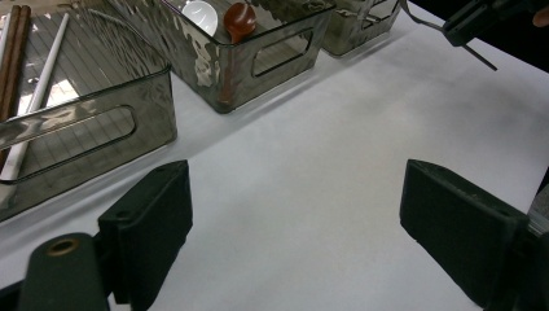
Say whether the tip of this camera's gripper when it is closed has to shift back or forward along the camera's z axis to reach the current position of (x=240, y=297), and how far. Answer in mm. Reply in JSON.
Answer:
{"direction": "forward", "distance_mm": 72}

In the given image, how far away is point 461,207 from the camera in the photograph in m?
0.071

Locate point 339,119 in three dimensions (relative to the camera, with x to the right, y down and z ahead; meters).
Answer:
(0.070, -0.039, 0.302)

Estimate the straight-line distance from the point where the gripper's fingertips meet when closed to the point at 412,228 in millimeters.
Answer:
45

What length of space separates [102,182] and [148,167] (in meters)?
0.034

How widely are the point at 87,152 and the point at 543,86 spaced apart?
0.587 meters

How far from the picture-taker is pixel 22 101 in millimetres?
245

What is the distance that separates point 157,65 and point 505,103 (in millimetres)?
433

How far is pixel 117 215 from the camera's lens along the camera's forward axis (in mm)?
65

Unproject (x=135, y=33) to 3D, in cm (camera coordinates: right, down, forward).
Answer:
(-10.6, -9.4, 21.4)

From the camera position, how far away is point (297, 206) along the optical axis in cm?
23.2

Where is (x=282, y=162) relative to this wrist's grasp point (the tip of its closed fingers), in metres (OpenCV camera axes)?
(-0.002, -0.001, 0.143)

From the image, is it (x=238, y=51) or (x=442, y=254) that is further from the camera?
(x=238, y=51)

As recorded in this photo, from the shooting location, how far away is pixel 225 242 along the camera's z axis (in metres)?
0.205

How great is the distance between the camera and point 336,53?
36.7 cm

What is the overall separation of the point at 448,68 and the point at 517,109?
0.102 meters

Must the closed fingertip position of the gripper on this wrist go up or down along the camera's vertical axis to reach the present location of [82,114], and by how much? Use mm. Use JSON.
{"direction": "up", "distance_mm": 32}

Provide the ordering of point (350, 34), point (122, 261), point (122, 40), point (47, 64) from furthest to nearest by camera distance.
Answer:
1. point (350, 34)
2. point (47, 64)
3. point (122, 40)
4. point (122, 261)

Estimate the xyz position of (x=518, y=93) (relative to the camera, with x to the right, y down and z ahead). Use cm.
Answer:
(34.6, -8.8, 39.5)

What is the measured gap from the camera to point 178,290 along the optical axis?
18.1 centimetres

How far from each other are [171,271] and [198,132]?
12.2 cm

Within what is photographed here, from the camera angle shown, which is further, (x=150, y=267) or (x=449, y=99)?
(x=449, y=99)

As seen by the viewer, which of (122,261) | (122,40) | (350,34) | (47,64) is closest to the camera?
(122,261)

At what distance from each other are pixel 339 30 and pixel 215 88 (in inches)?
7.31

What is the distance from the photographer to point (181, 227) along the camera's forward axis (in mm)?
89

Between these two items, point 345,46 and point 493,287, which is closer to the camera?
point 493,287

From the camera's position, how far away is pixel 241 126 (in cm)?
27.2
